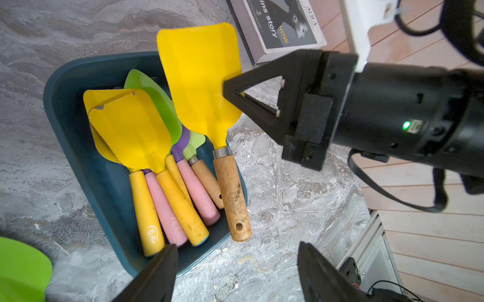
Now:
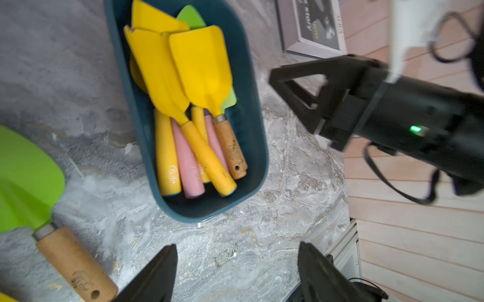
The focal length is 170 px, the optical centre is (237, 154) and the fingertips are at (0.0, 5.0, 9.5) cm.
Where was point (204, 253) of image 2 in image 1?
[202, 293]
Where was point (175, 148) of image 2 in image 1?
[153, 203]
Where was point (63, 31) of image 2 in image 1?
[29, 131]
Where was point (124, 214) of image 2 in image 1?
[114, 277]
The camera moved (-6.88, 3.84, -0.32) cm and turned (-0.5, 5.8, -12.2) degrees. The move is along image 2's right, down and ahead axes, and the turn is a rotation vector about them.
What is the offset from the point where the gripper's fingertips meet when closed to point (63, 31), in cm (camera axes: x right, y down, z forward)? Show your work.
Match in image 1: (29, 131)
Lens distortion: small
With the camera's turn undone = (29, 131) rotated by (0.5, -5.8, 12.2) degrees = (-9, 74)
Disparity in x = -9 − 63 = -72 px
Pixels from centre = -9 − 237 = -246 px
Depth = (focal length × move right − pixels from centre × move ahead) ÷ disparity = (170 × (-6.88) − (-246) × (-0.32)) ÷ (-72) = (-1169.6 − 78.72) ÷ (-72) = -1248.32 ÷ (-72) = 17.3 cm
Right of the camera ≈ -17.8 cm
Down from the camera ≈ -11.8 cm
From the fingertips = (right, down, depth) − fingertips = (-17.8, -11.8, 17.3) − (0.0, 5.0, 9.5) = (-17.8, -16.8, 7.8) cm
Between the fingers? no
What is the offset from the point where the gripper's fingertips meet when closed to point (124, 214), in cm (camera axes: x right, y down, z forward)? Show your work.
Match in image 1: (114, 277)
Lens distortion: small
With the camera's turn undone = (114, 277) rotated by (0.5, -5.8, 12.2) degrees = (60, 253)
Disparity in x = 60 − 124 = -64 px
Pixels from centre = 60 − 237 = -177 px
Depth = (focal length × move right − pixels from centre × move ahead) ÷ disparity = (170 × (-6.88) − (-177) × (-0.32)) ÷ (-64) = (-1169.6 − 56.64) ÷ (-64) = -1226.24 ÷ (-64) = 19.2 cm
Right of the camera ≈ -12.8 cm
Down from the camera ≈ 6.3 cm
From the fingertips = (right, down, depth) − fingertips = (-12.8, 6.3, 19.2) − (0.0, 5.0, 9.5) = (-12.8, 1.3, 9.7) cm
Between the fingers? no
